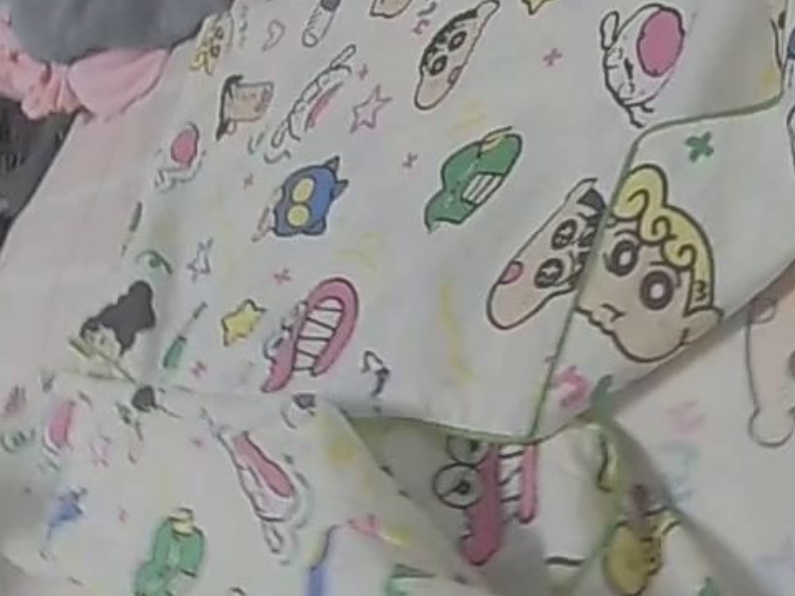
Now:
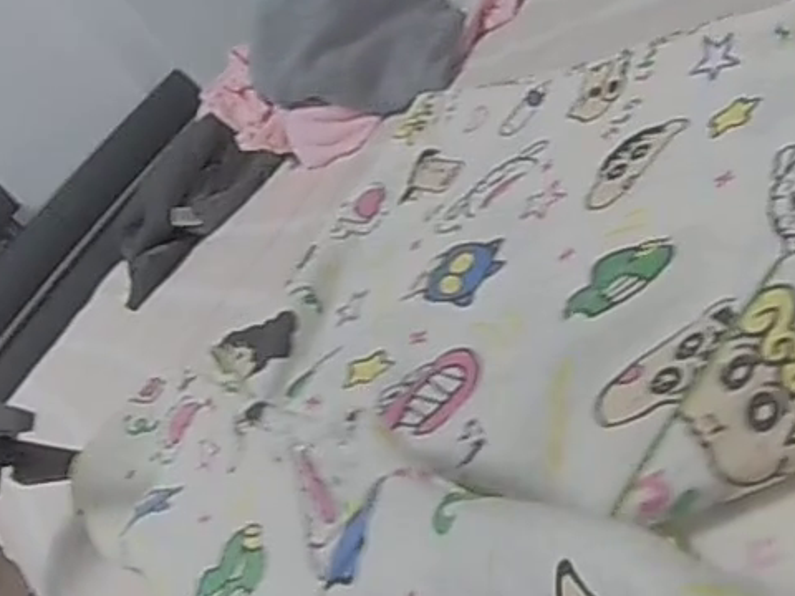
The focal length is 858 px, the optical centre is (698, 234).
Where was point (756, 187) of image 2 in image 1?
[587, 61]
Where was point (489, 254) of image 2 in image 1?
[329, 175]
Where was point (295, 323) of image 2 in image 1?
[150, 291]
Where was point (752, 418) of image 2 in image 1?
[647, 298]
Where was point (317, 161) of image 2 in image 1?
[112, 110]
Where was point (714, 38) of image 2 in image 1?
out of view
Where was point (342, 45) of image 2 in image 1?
out of view
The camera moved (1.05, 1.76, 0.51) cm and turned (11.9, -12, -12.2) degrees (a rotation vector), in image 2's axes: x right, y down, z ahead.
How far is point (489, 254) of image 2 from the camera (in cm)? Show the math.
Same point in image 1: (329, 175)
Lens distortion: too large to triangulate
Estimated depth ~ 38.9 cm
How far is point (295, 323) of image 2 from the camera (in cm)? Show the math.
Same point in image 1: (150, 291)
Lens distortion: too large to triangulate
Estimated depth ~ 42.4 cm
